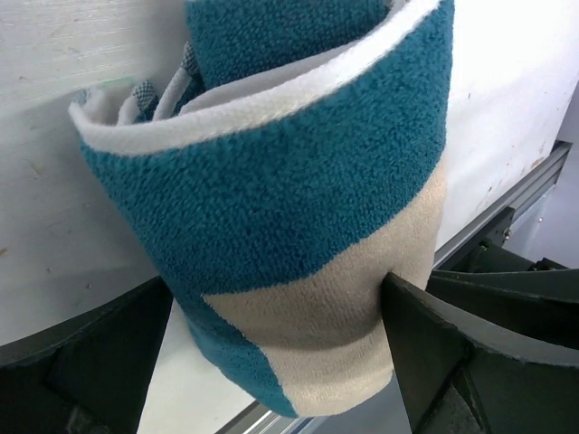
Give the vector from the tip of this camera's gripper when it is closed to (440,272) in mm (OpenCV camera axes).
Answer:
(86, 4, 41)

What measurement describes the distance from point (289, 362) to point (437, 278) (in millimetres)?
94

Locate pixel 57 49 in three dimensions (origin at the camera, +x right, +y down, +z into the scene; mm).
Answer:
(-68, -49, 100)

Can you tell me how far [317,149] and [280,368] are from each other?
95mm

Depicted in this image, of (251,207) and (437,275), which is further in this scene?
(437,275)

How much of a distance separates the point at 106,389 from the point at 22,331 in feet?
0.190

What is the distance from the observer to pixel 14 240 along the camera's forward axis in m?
0.112

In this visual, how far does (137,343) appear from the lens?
11.3 centimetres

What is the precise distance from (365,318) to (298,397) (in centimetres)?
5.5

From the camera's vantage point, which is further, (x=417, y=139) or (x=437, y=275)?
(x=437, y=275)

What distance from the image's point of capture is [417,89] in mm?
89

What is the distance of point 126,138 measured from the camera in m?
0.078

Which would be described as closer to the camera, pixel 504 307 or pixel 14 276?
pixel 14 276

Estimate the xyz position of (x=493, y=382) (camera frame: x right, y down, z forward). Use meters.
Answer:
(0.038, 0.031, 0.067)

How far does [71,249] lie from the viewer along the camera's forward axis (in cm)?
12.5

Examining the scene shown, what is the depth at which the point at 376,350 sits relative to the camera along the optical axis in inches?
6.04

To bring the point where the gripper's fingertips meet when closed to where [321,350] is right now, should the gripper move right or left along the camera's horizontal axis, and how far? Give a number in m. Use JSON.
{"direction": "right", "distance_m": 0.018}

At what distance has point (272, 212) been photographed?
0.297 ft

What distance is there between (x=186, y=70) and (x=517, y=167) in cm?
45.3

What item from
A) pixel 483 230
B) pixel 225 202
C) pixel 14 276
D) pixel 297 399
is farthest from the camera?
pixel 483 230

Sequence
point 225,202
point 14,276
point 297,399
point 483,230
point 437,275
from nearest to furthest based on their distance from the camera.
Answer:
point 225,202, point 14,276, point 297,399, point 437,275, point 483,230

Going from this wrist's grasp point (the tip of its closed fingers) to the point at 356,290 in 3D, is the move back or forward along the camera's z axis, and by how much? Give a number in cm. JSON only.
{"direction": "back", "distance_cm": 2.7}

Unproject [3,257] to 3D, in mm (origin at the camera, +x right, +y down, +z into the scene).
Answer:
(-94, 12, 112)

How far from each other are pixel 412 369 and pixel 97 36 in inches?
5.51

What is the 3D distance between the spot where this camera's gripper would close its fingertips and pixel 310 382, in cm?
4.9

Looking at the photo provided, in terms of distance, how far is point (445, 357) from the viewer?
0.087 m

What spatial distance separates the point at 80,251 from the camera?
0.128 metres
